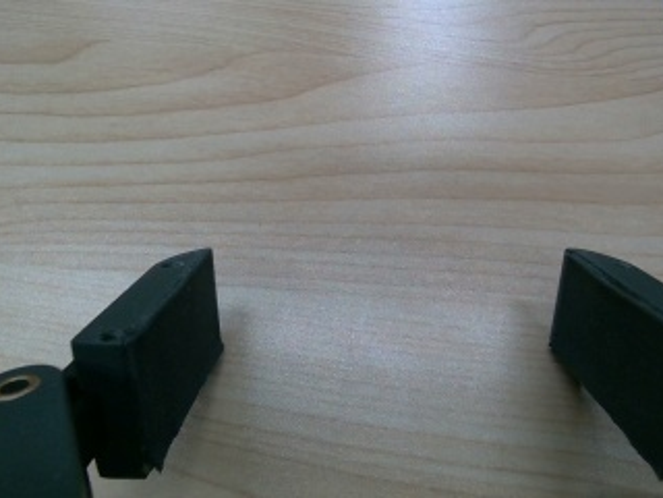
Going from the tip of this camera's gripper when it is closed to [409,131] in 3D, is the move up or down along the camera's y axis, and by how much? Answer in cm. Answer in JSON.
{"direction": "up", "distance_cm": 4.1}

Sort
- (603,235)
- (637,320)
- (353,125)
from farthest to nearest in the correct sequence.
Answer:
1. (353,125)
2. (603,235)
3. (637,320)

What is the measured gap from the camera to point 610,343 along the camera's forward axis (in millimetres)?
72

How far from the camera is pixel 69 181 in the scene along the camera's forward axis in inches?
5.04

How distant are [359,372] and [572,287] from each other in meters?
0.047

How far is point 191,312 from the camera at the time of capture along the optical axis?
0.077 meters

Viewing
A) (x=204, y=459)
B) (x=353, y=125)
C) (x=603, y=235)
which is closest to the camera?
(x=204, y=459)

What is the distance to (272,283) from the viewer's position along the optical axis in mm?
111

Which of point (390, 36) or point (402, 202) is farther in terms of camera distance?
point (390, 36)

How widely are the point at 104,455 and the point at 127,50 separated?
137mm

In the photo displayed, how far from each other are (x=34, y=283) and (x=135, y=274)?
0.025 m

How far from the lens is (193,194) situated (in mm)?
125

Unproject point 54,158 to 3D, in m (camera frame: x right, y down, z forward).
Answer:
(-0.080, -0.026, 0.132)

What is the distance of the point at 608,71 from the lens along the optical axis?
0.471 ft

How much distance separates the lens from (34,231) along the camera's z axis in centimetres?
12.0

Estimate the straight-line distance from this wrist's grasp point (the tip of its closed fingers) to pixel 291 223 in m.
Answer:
0.028

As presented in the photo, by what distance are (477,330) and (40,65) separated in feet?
0.528

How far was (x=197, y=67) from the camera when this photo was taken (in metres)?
0.150

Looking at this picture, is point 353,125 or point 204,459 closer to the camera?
point 204,459

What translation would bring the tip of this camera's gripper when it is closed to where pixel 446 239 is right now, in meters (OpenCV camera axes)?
(0.016, -0.009, 0.003)

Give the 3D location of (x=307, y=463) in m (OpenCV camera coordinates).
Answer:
(-0.005, 0.043, 0.091)

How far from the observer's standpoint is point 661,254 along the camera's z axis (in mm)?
111

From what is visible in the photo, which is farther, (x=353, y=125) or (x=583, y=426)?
(x=353, y=125)

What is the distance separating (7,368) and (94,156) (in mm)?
61

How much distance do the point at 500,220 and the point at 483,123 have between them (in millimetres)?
35

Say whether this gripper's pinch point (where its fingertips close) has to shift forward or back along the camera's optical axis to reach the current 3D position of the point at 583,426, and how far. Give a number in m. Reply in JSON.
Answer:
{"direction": "back", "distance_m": 0.020}

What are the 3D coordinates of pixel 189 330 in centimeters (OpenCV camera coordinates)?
(-2.4, 1.4, 7.6)
